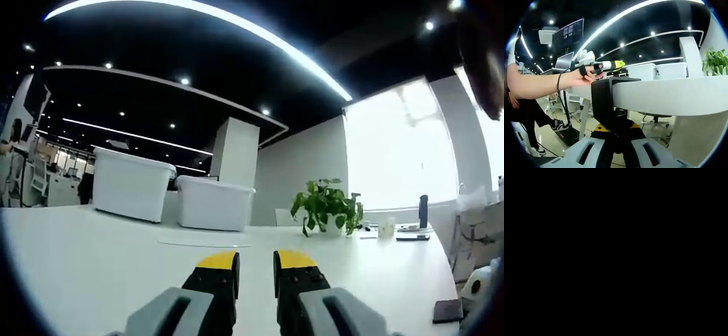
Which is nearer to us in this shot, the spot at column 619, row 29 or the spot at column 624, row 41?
The spot at column 619, row 29

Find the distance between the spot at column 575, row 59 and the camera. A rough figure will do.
3.7 meters

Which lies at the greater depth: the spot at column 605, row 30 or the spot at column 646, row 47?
The spot at column 646, row 47

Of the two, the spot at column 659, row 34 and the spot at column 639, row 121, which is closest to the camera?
The spot at column 639, row 121

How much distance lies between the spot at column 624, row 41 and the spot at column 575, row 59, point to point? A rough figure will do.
3.0 meters

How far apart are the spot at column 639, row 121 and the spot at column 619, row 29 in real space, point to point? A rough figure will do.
3.2 meters

